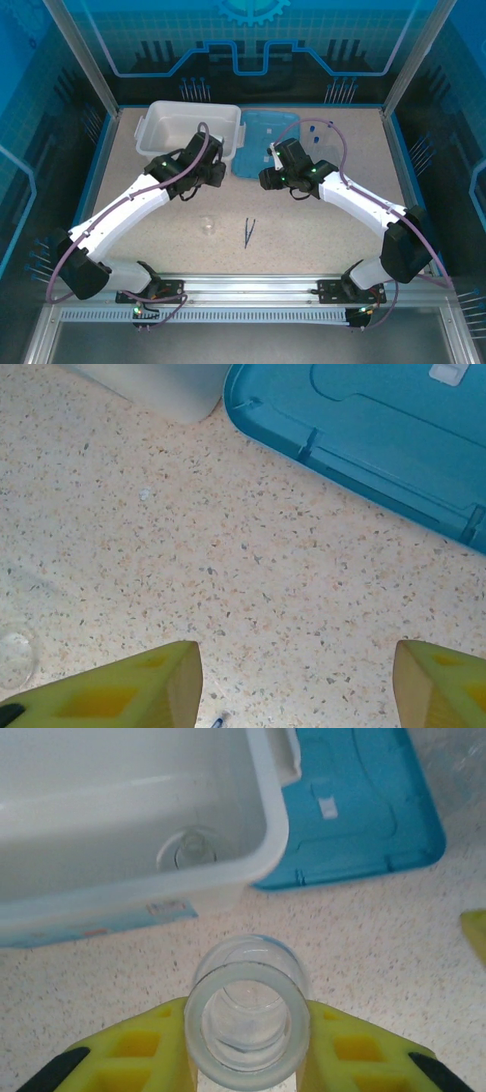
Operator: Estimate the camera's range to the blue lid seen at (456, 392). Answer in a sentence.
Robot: The blue lid seen at (456, 392) sits about 23.8 cm away.
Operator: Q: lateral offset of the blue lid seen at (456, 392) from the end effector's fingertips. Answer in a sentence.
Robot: That's 9.6 cm to the right.
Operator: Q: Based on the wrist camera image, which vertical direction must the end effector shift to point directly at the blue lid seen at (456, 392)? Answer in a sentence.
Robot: The gripper should go up.
